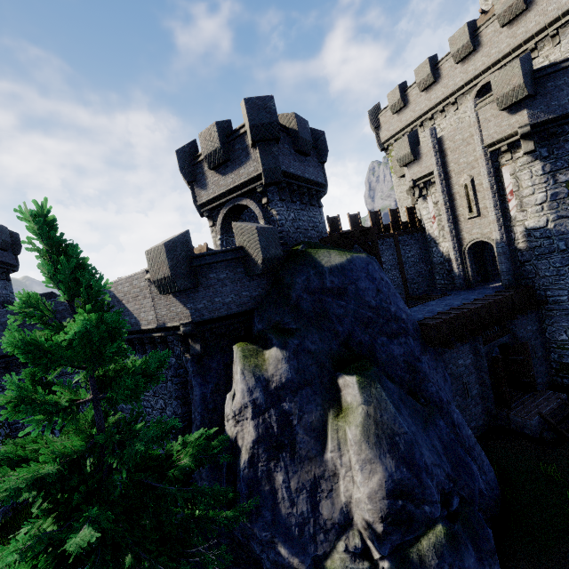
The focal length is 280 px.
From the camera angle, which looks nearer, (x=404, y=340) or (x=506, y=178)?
(x=404, y=340)

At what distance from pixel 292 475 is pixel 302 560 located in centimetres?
194

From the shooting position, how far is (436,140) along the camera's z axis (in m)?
19.2

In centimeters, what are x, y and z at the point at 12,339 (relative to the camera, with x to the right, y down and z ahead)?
(-517, 104, 539)

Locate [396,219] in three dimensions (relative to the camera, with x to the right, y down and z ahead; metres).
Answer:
(9.03, -5.29, 23.03)

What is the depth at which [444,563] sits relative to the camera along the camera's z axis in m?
7.04

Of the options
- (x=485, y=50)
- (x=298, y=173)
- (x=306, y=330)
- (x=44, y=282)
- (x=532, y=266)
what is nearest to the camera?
(x=44, y=282)

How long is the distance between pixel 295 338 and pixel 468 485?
266 inches

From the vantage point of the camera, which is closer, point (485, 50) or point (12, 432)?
point (12, 432)

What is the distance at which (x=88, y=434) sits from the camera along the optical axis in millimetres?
6348

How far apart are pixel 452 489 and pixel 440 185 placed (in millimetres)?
17870

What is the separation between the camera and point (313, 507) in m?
8.02

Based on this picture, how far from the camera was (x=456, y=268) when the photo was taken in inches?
768

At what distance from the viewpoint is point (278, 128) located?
12.7m

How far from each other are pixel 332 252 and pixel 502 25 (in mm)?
19368

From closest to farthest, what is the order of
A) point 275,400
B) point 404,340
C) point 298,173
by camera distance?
point 275,400
point 404,340
point 298,173

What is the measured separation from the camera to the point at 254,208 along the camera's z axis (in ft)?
45.8

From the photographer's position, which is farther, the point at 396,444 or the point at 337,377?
the point at 337,377

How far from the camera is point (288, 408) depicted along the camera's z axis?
29.6 feet

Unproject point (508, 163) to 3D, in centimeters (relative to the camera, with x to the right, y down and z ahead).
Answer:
(1272, -690, 1619)

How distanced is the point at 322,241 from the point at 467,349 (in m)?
8.94

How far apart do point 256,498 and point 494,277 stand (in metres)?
21.2

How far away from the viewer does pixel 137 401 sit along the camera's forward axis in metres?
6.29
